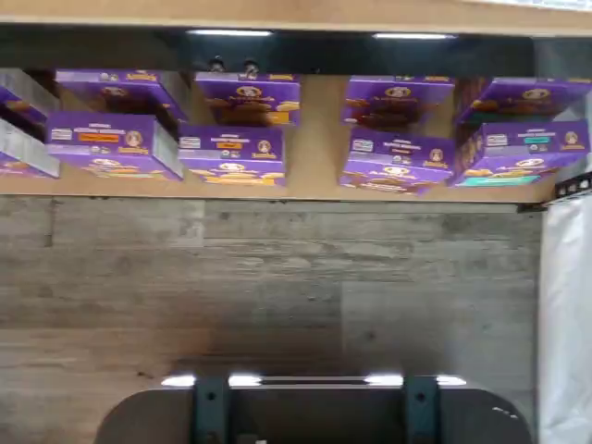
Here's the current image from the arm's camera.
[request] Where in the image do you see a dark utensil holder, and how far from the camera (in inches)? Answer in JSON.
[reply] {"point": null, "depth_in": null}
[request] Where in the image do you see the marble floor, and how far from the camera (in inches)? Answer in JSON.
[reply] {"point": null, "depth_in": null}
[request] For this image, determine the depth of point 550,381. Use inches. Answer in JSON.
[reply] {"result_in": 37.6}
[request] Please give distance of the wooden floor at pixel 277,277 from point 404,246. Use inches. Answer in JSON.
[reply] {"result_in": 9.1}
